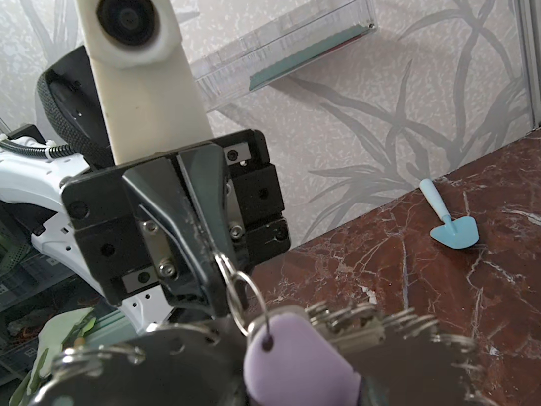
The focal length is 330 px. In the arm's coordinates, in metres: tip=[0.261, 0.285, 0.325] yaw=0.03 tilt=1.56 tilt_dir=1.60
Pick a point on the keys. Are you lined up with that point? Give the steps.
Keys: at (295, 379)
Going straight down, the gripper lands at: (295, 391)
Error right in the picture ≈ 0.005 m
Error up in the picture ≈ -0.004 m
Picture right, in the arm's axes = (cos(yaw), sin(yaw)) = (cos(0.03), sin(0.03)) = (1.000, 0.030)
Picture up, in the arm's axes = (-sin(yaw), cos(yaw)) = (-0.030, 1.000)
Move = error right × picture right + error up × picture up = 0.005 × (1.000, 0.030) + (-0.004) × (-0.030, 1.000) = (0.005, -0.004) m
Goal = tip + move = (0.261, 0.285) + (0.005, -0.004) = (0.266, 0.281) m
Length of the move = √(0.005² + (-0.004)²) = 0.006 m
Lined up (within 0.02 m)? 0.006 < 0.02, so yes
